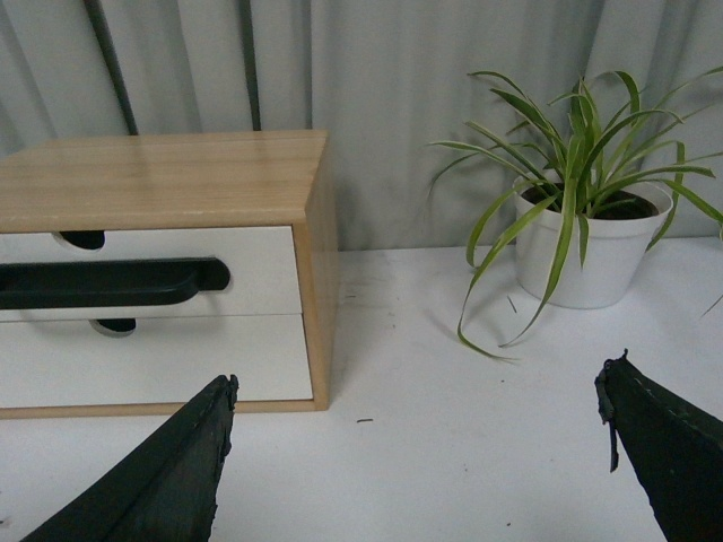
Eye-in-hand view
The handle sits 30cm from the gripper's fingertips.
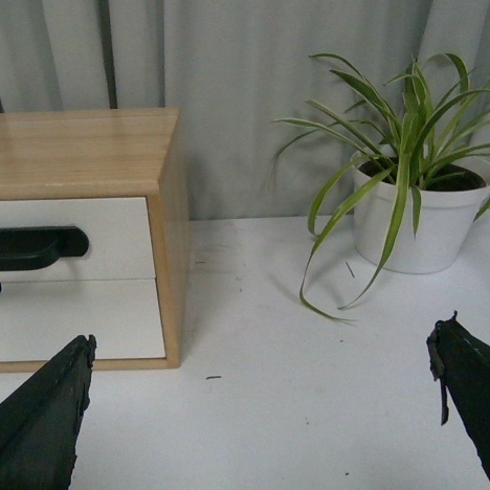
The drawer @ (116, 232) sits 26cm from the gripper's fingertips.
